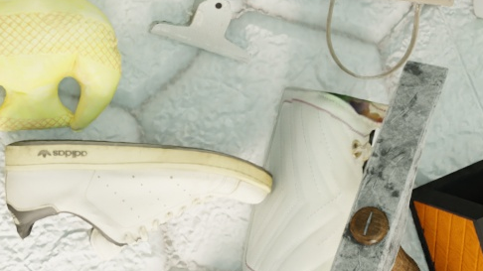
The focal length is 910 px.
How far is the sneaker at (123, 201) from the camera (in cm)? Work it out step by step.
Opposite edges: (5, 179), (270, 193)
True size across the view ≈ 23.4 cm
Size in pixels = sqrt((270 - 5)^2 + (193 - 179)^2) = 265 px
Distance from the camera = focal length * true size / size in pixels = 910 * 23.4 / 265 = 80.4 cm
